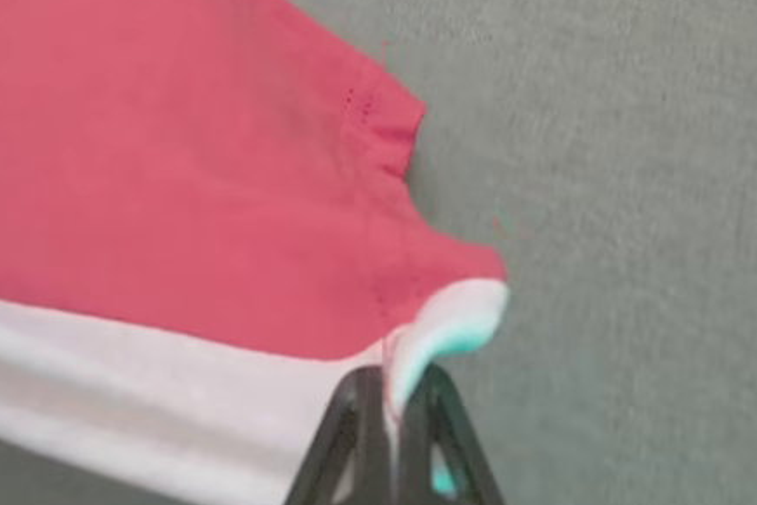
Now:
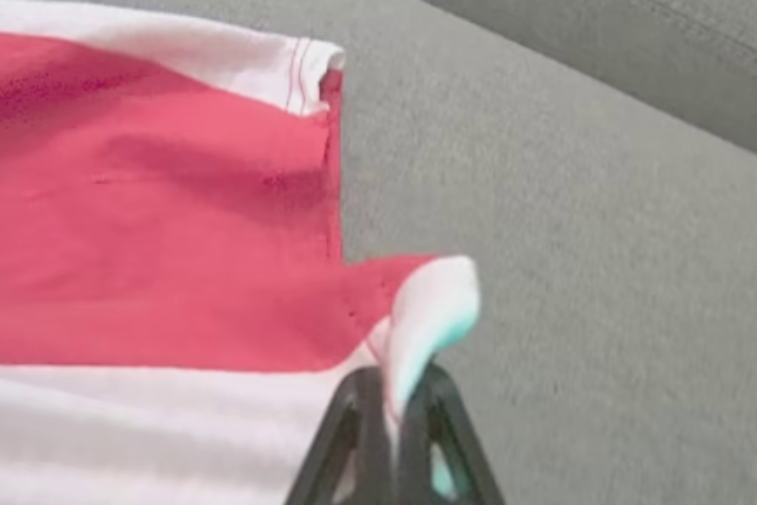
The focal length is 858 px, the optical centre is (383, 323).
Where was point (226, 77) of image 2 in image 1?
moved
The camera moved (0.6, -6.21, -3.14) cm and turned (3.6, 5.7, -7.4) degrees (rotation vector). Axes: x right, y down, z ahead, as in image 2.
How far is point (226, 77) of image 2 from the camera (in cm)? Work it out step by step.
Match in image 1: it moved, so can't triangulate
Depth by eye ≈ 29.3 cm
